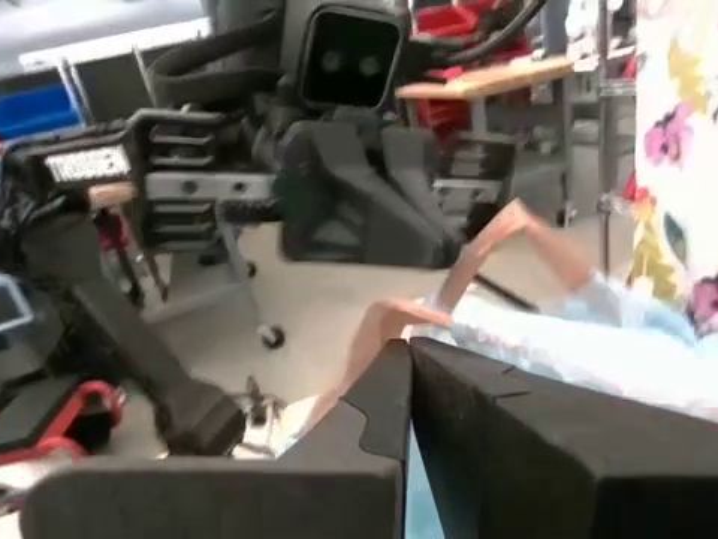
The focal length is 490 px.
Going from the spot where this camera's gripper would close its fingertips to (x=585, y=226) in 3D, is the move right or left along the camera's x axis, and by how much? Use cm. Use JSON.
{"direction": "right", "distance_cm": 145.5}

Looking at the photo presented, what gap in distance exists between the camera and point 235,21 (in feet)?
0.828

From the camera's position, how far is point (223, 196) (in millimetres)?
202

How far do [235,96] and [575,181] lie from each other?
3.440 metres

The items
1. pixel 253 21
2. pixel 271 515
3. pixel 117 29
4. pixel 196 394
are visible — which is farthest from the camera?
pixel 117 29

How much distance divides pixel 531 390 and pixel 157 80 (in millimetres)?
216

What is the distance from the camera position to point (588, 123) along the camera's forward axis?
328.0 cm

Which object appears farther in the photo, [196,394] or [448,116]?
[448,116]

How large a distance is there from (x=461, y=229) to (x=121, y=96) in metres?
4.204

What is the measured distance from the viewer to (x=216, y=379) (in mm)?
2378

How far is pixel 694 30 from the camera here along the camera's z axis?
1.035m

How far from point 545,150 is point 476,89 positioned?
0.981 metres

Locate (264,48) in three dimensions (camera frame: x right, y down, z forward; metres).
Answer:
(-0.048, -0.112, 0.246)

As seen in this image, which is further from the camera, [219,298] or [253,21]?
[219,298]

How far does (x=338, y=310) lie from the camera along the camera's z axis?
278.6 cm

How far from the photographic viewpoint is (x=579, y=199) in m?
3.285

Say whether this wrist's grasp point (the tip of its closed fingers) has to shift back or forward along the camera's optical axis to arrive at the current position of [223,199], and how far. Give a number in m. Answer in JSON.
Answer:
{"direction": "forward", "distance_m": 0.096}

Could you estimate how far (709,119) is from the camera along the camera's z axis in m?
1.045

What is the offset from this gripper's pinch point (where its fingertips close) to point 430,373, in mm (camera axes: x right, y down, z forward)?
(2, -1, -23)

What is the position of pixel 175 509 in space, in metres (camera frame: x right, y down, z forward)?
(-0.014, 0.018, 0.036)

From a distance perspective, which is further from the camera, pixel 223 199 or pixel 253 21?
pixel 253 21

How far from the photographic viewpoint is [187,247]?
0.213 m

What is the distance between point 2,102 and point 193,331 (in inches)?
85.48

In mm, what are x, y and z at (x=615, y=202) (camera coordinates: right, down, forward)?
(771, -200, 1445)

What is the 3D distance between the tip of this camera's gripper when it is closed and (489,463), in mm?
52

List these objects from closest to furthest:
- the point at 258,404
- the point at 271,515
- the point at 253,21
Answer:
1. the point at 271,515
2. the point at 253,21
3. the point at 258,404

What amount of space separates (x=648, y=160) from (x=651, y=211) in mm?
133
